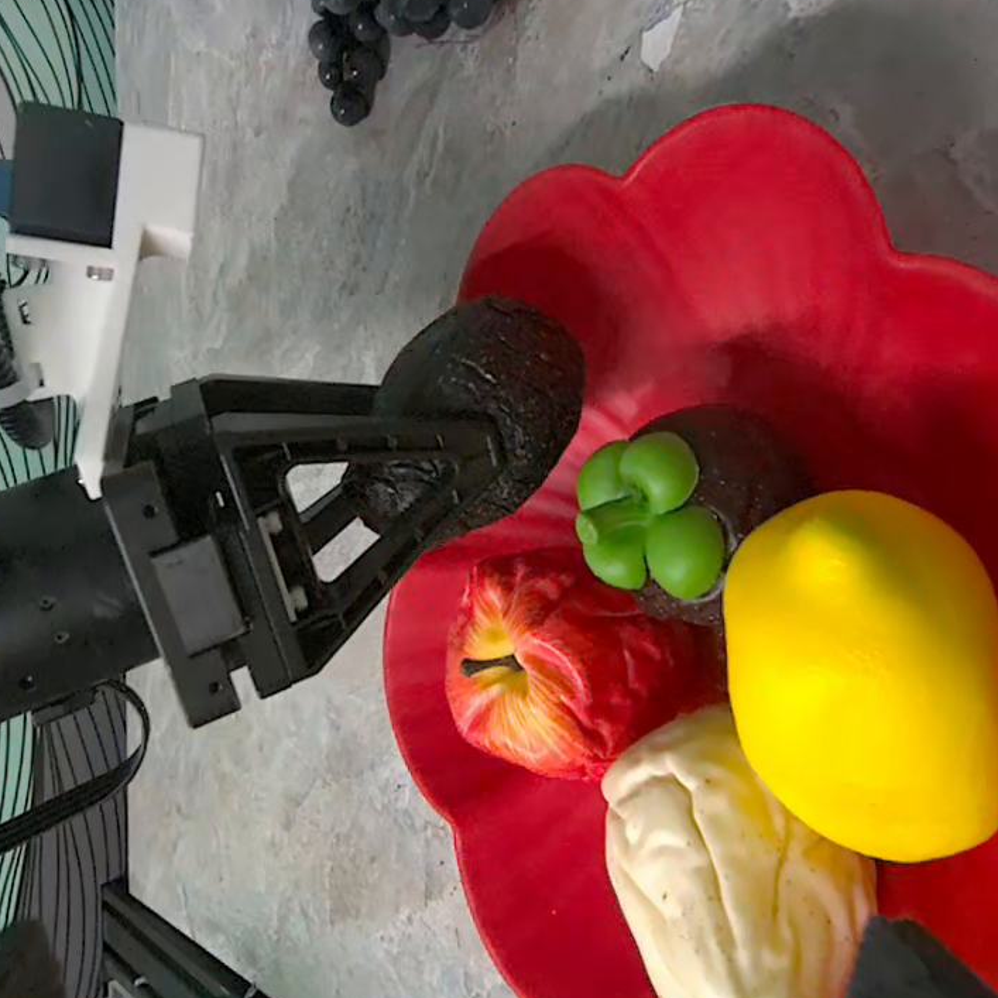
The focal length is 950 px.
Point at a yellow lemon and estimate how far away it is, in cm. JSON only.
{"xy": [858, 597], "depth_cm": 19.0}
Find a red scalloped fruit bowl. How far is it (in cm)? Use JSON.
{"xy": [717, 268], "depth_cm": 28.1}
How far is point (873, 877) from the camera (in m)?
0.236
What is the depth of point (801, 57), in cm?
28.5
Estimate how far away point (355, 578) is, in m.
0.255
